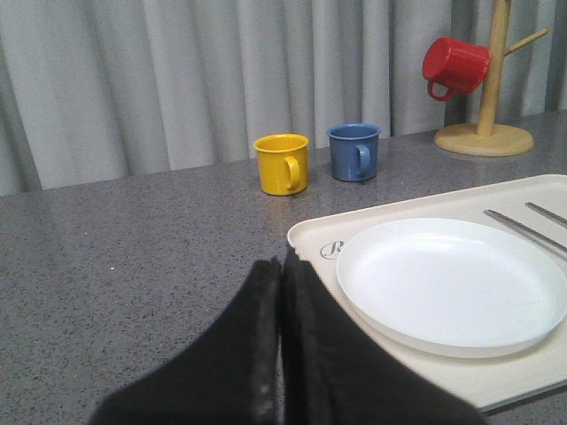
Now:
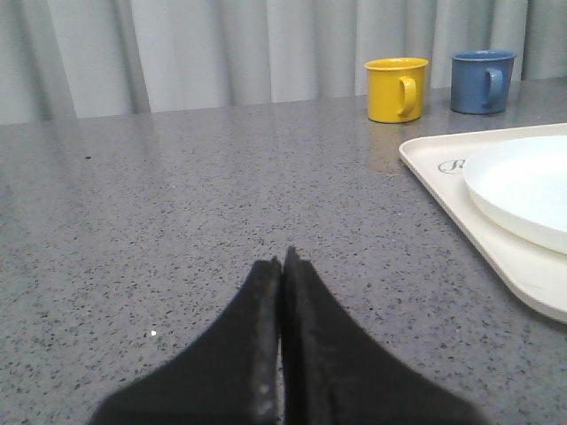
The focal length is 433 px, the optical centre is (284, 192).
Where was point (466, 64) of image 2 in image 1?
[340, 141]
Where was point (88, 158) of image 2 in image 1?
out of view
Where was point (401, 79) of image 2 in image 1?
[286, 159]
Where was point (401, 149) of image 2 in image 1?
[288, 236]
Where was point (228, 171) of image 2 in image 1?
[129, 270]
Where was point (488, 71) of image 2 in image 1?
[358, 148]
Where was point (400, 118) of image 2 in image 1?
[288, 191]
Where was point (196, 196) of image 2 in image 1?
[98, 308]
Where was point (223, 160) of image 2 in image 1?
[124, 255]
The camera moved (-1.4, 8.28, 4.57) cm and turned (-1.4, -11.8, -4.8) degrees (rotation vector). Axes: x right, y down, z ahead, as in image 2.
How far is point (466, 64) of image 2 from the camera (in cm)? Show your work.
Same point in image 1: (340, 141)
Lens distortion: small
Without the rotation = (340, 141) rotated by (1.4, 11.8, 4.8) degrees = (440, 136)
Disparity in y = 136 - 64 = 72 px
Pixels from centre = 136 - 192 = -56 px
Depth = (focal length * move down - pixels from centre * move ahead) / disparity = (433 * 8.28 - (-56) * 4.57) / 72 = (3585.24 - (-255.92)) / 72 = 3841.16 / 72 = 53.3 cm
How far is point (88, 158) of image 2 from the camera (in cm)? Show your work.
Same point in image 1: out of view, so can't triangulate
Estimated depth ≈ 52.5 cm
